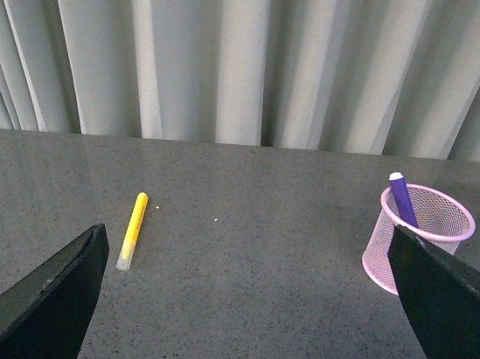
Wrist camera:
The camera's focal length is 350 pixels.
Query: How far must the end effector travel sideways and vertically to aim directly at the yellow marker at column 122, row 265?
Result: 4.4 inches to the left; 9.1 inches down.
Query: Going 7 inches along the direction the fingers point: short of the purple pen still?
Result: Yes.
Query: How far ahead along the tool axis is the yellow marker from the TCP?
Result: 8.4 inches.
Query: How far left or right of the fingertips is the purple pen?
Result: 7.6 inches to the right.
